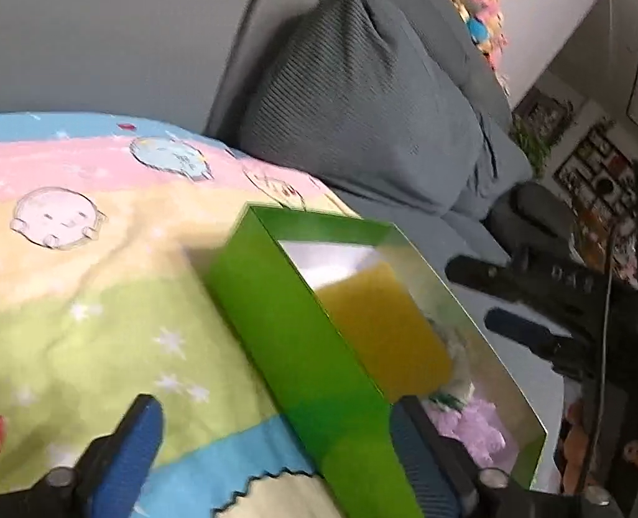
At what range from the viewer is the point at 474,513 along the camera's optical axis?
6.5 cm

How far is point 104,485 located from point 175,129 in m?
0.53

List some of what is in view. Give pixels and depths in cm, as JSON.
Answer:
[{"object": "pastel cartoon blanket", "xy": [43, 344], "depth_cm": 17.5}, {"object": "green box", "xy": [311, 357], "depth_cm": 21.6}]

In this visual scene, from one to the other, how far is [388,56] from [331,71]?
0.09 meters

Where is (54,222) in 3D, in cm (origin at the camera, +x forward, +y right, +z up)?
(24.8, -20.7, 3.5)

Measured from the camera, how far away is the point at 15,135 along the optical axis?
1.012 feet

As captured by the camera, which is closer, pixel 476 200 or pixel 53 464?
pixel 53 464

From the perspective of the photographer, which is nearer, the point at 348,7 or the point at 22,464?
the point at 22,464

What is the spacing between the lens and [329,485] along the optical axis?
0.21 m

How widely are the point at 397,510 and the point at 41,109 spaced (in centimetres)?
56.8

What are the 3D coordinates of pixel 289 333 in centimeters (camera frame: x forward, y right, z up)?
(22.7, -1.8, -4.5)

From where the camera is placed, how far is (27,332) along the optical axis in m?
0.17

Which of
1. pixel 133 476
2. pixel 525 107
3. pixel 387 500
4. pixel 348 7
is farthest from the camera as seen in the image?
pixel 525 107

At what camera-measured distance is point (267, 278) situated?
0.781 ft

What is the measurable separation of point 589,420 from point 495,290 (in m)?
0.09

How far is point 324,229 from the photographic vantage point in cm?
33.5

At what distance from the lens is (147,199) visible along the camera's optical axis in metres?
0.33

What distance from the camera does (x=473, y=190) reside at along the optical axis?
1156 millimetres
